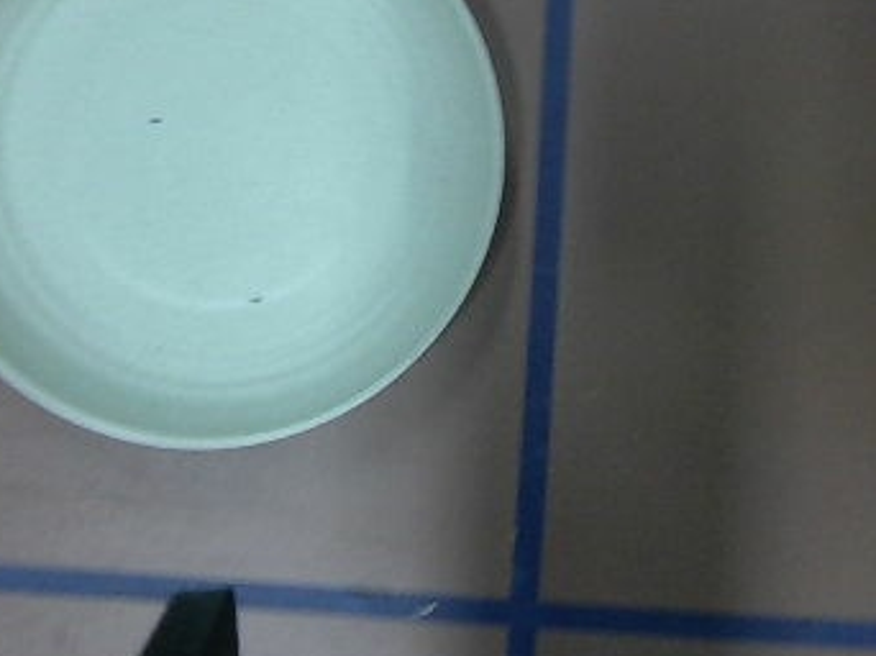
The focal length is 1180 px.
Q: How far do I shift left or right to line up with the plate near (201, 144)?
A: left 0.118 metres
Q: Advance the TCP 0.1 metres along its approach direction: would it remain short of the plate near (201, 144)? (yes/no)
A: yes
